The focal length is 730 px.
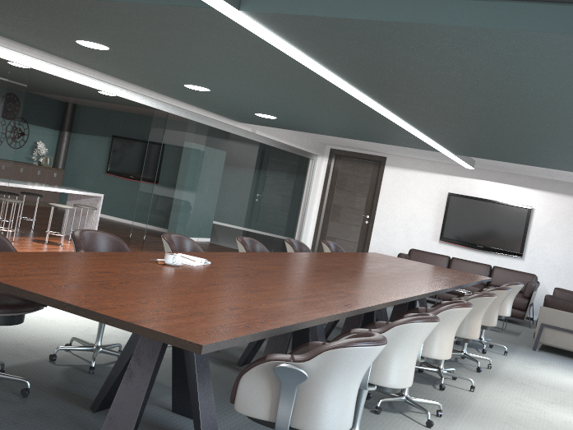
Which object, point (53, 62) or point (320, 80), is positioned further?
point (53, 62)

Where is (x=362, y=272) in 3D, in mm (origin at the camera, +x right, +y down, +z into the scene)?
(596, 455, 5843)

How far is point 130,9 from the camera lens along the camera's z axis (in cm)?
388

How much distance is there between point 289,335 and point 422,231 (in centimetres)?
801

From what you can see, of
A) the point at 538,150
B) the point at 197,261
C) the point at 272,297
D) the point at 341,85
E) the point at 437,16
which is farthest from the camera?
the point at 538,150

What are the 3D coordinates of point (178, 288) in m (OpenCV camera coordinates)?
(-0.48, 0.33, 3.22)

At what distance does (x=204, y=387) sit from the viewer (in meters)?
3.33

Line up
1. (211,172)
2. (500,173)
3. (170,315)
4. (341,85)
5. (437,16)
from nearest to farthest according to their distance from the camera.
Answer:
1. (170,315)
2. (437,16)
3. (341,85)
4. (211,172)
5. (500,173)

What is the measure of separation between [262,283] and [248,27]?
1364 millimetres

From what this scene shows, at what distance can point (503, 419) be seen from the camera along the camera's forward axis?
5.00 m

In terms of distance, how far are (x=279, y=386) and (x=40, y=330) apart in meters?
2.74

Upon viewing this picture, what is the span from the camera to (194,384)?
3.29 meters

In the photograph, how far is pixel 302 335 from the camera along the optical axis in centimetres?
505

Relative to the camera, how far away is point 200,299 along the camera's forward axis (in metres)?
3.05

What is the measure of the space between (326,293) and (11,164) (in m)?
3.59

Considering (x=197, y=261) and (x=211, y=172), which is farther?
(x=211, y=172)

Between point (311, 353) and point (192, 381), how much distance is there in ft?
3.04

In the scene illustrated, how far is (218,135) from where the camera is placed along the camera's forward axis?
31.6 feet

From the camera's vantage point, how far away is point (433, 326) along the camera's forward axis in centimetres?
355

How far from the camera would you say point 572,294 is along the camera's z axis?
10.0 meters

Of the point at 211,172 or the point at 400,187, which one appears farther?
the point at 400,187

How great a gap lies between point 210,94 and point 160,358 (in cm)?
430

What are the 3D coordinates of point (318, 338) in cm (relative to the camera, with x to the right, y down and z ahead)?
(20, 80, 475)
